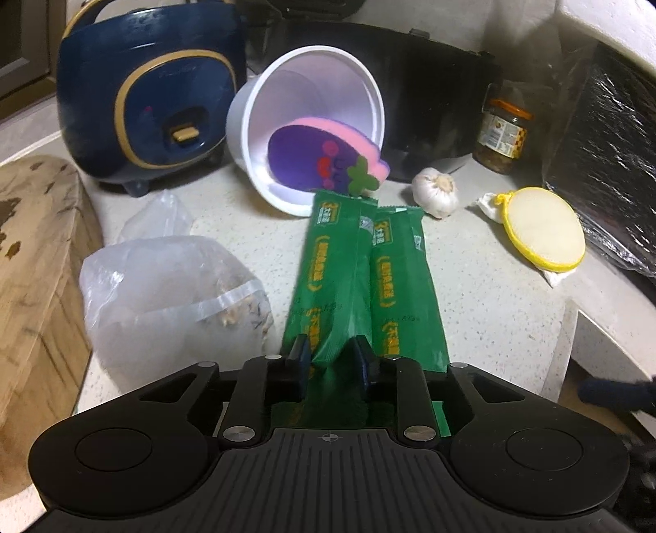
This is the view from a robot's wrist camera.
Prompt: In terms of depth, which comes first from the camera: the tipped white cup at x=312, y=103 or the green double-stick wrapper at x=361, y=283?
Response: green double-stick wrapper

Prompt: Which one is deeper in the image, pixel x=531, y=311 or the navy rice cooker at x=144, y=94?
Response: pixel x=531, y=311

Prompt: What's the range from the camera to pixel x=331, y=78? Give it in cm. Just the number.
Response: 23.9

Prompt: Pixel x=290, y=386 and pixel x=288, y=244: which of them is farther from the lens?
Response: pixel x=288, y=244

